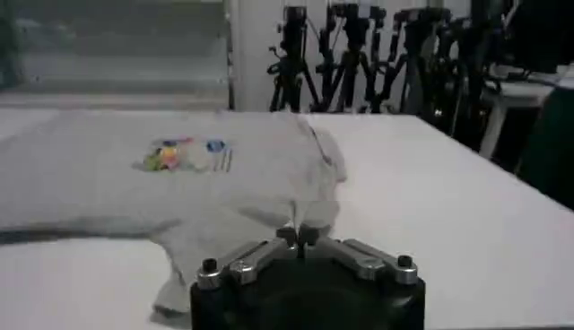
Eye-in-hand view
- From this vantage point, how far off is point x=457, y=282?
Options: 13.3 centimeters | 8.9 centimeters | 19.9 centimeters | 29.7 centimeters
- 29.7 centimeters
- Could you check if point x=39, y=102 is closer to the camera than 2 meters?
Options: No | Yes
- Yes
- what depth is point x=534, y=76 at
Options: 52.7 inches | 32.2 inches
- 52.7 inches
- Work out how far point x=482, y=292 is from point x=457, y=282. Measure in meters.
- 0.022 meters
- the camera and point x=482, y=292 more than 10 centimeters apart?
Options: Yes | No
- Yes
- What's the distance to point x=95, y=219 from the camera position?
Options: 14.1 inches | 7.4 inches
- 14.1 inches
